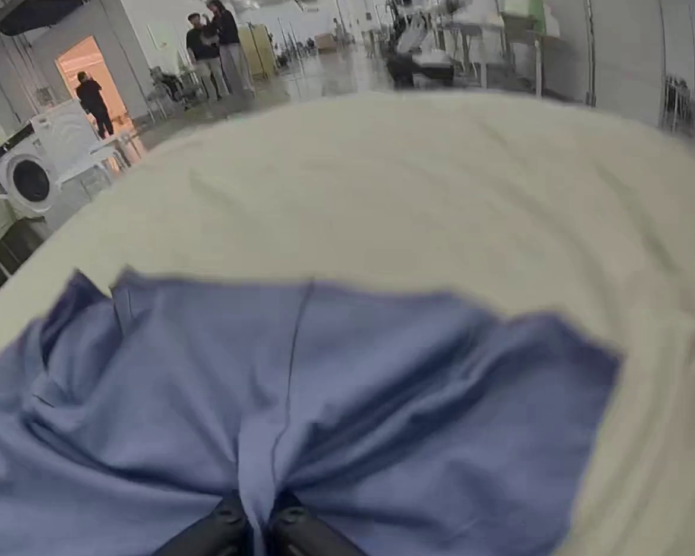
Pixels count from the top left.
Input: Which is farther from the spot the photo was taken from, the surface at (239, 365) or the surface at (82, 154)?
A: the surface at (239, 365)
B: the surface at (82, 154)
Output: B: the surface at (82, 154)
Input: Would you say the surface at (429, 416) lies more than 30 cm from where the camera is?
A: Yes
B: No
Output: B: No
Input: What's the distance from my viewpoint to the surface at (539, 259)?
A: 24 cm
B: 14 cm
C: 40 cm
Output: A: 24 cm
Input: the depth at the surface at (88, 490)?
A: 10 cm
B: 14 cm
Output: A: 10 cm
